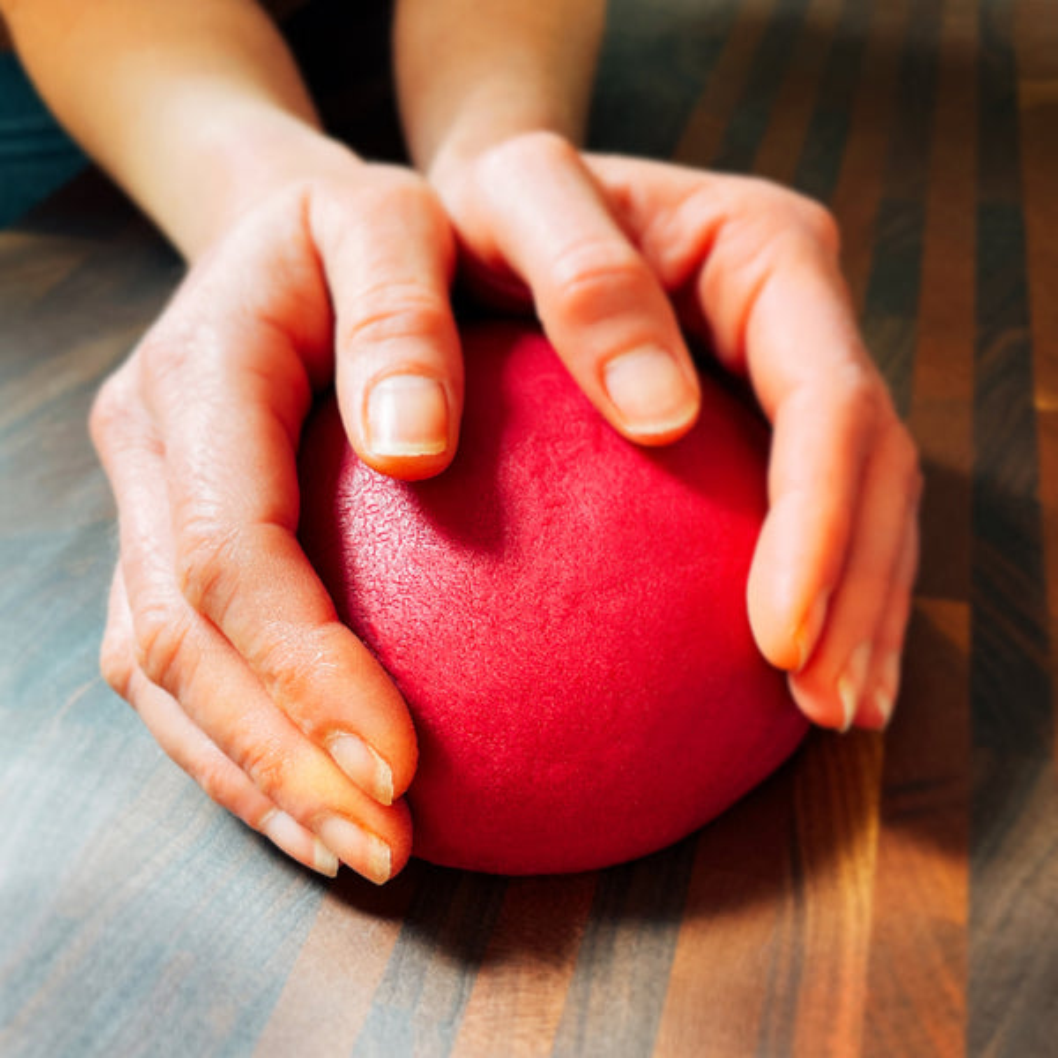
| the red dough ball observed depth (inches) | 13.9 |
